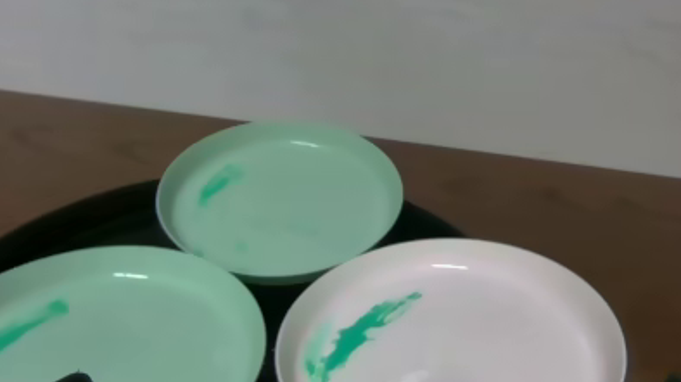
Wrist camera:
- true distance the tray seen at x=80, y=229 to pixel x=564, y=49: 463 mm.
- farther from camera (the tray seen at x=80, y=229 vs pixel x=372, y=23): Pixel x=372, y=23.
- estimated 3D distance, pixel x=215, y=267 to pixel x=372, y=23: 323 mm.
